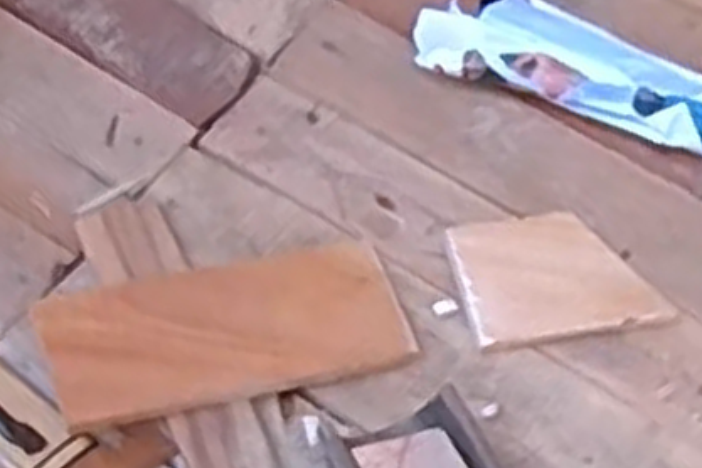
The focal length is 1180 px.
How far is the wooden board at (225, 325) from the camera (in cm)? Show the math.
Edge pixels: (47, 369), (395, 298)
True span: about 23.3 cm
Span in pixels = sqrt((395 - 47)^2 + (369 - 298)^2) = 355 px
Depth = focal length * true span / span in pixels = 1180 * 23.3 / 355 = 77.4 cm
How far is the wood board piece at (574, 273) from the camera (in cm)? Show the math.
Edge pixels: (476, 340), (673, 306)
True span: about 13.6 cm
Span in pixels = sqrt((673 - 476)^2 + (340 - 306)^2) = 200 px
Depth = focal length * true span / span in pixels = 1180 * 13.6 / 200 = 80.2 cm
